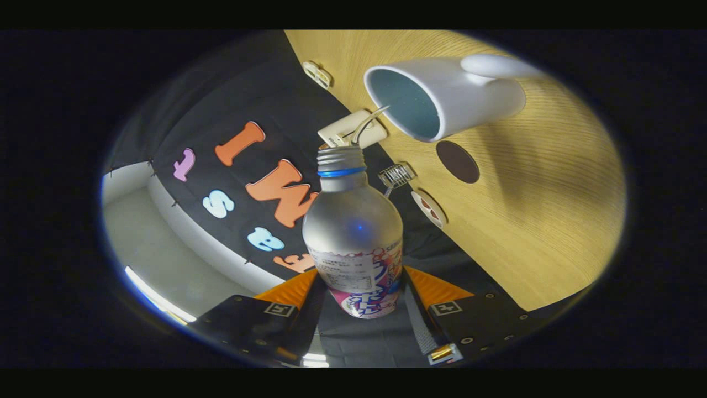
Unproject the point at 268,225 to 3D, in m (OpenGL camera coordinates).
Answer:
(-0.519, -0.124, -0.956)

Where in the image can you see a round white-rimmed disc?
[427,208]

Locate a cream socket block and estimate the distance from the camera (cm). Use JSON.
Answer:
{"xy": [348, 130], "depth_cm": 41.5}

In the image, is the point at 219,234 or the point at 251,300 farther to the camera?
the point at 219,234

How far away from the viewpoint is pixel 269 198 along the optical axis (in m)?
0.87

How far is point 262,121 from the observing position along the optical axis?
25.98 inches

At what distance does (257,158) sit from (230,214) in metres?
0.43

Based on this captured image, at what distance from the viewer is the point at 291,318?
2.66 inches

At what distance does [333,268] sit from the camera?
0.10 metres

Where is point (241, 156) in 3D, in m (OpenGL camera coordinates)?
(-0.569, 0.284, -0.723)

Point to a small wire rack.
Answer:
(397,174)

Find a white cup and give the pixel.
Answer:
[442,97]

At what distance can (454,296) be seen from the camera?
0.09 m

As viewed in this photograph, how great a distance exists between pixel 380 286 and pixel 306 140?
79.6 centimetres

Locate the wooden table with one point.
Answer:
(541, 221)

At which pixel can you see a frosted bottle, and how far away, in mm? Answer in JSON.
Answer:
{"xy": [353, 226], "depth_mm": 95}

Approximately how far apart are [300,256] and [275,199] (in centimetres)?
49.6

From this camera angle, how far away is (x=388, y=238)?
10.0cm

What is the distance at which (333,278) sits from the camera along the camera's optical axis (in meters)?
0.11

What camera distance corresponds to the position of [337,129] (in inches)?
16.20

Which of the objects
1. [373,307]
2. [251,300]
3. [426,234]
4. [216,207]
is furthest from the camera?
[426,234]

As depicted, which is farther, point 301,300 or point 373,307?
point 373,307

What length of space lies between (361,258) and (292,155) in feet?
2.64
